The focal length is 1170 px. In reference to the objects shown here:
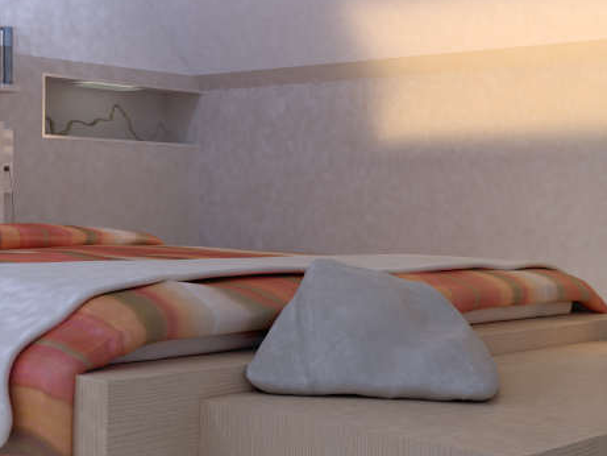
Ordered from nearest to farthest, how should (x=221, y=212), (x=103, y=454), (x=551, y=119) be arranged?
1. (x=103, y=454)
2. (x=551, y=119)
3. (x=221, y=212)

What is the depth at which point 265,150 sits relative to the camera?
19.4 feet

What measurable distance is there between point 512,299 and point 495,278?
7cm

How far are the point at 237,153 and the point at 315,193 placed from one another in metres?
0.57

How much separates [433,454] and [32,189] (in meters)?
3.99

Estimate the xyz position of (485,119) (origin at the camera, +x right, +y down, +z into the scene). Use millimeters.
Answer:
(771, -459, 5069)

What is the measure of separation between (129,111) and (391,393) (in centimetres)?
437

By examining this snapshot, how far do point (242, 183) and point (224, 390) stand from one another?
394 cm

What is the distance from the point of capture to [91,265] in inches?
95.2

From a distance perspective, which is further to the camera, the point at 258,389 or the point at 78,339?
the point at 258,389

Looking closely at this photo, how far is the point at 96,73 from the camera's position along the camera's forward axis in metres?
5.68

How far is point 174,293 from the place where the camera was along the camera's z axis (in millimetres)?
2208

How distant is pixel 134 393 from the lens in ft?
6.40

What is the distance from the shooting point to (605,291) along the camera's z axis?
4.70 meters

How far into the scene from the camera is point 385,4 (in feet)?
16.7

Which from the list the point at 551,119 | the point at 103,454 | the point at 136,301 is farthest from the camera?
the point at 551,119

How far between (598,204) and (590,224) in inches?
3.3

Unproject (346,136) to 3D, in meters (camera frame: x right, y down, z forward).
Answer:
(0.20, -0.43, 5.57)

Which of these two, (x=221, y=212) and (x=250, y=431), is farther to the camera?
(x=221, y=212)

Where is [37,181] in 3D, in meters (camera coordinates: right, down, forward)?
(-1.24, -0.22, 5.43)

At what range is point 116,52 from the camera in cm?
577

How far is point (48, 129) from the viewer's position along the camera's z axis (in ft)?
19.2
